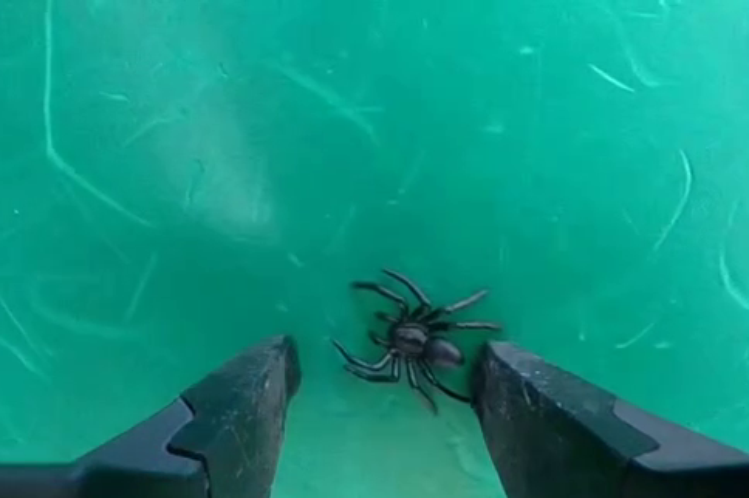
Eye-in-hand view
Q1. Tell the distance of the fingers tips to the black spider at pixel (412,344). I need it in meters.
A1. Approximately 0.012 m.

